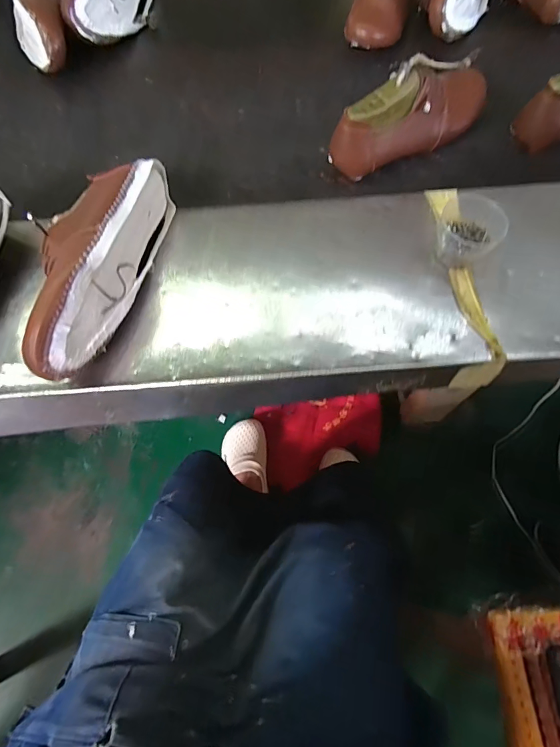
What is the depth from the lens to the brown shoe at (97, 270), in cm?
40.8
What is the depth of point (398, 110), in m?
0.489
